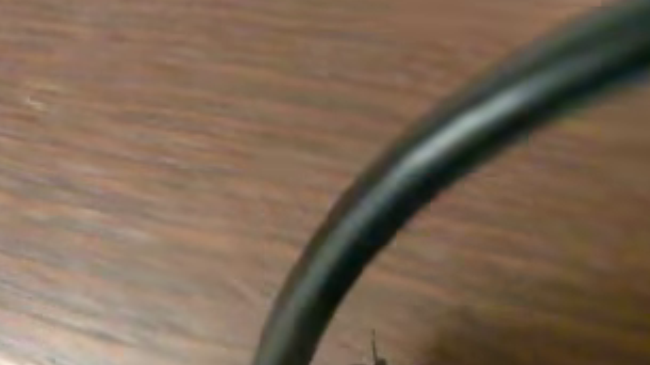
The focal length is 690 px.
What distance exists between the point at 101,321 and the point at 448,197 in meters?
0.067

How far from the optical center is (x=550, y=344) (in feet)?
0.314

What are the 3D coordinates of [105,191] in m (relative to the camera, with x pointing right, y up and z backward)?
(-0.040, -0.001, -0.131)

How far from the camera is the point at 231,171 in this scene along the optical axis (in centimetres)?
12.0

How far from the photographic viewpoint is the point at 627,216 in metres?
0.093

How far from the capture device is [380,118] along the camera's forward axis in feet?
0.359

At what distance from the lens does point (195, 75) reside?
0.412ft

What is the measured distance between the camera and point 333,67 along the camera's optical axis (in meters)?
0.114

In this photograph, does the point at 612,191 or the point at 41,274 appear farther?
the point at 41,274

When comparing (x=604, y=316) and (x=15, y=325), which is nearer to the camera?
(x=604, y=316)

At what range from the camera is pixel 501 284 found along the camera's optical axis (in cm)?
9.9

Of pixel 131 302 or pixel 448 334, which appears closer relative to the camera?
pixel 448 334

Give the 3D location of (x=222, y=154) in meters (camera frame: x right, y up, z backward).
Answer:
(-0.017, 0.005, -0.121)

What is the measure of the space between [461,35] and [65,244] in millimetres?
82

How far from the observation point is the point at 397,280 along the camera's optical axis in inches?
4.17

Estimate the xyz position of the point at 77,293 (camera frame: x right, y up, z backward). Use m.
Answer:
(-0.044, -0.020, -0.132)

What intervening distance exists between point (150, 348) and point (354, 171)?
1.88 inches

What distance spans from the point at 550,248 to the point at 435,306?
0.019m

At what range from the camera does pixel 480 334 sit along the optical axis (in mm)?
100

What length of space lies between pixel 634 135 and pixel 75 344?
10.2 cm
